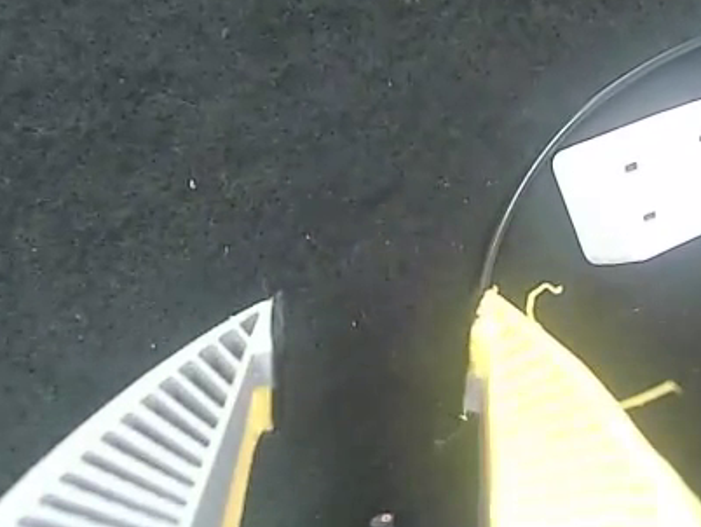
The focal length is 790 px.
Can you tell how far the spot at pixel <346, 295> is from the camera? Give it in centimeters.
17.7

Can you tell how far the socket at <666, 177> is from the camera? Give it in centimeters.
17.6

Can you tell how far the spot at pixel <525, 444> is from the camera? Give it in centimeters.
10.1

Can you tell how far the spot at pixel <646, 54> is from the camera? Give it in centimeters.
19.8

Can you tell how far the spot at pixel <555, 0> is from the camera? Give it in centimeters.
19.3

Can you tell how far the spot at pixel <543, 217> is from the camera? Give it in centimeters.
18.9

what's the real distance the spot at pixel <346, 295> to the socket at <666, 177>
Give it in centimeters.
7.6

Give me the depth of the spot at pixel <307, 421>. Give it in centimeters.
17.4

